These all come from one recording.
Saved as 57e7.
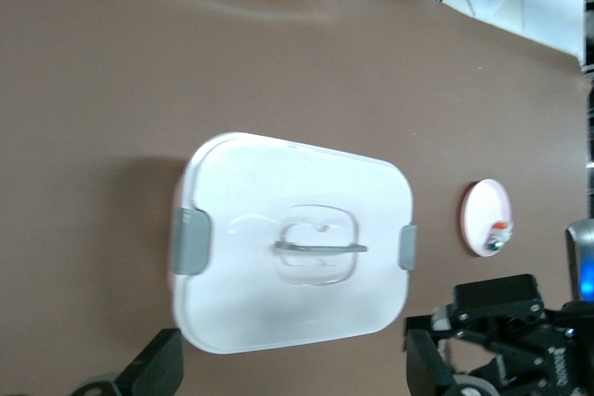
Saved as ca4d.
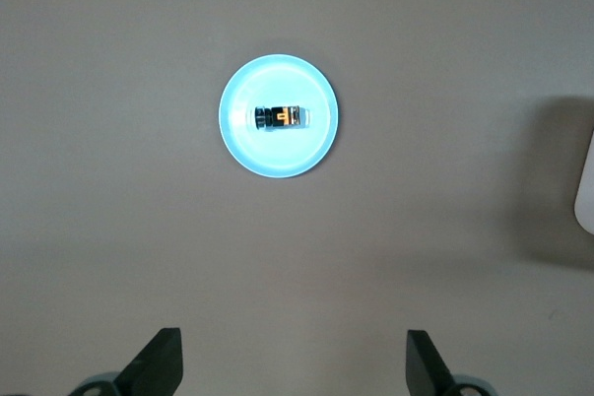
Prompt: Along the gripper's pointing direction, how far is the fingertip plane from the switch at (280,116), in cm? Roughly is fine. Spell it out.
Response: forty-one centimetres

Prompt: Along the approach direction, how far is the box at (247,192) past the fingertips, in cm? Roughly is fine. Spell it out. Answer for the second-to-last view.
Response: twenty-five centimetres

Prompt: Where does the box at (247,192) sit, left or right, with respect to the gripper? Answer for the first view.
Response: left

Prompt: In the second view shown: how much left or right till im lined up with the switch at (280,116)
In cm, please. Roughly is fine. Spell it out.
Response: five centimetres to the left

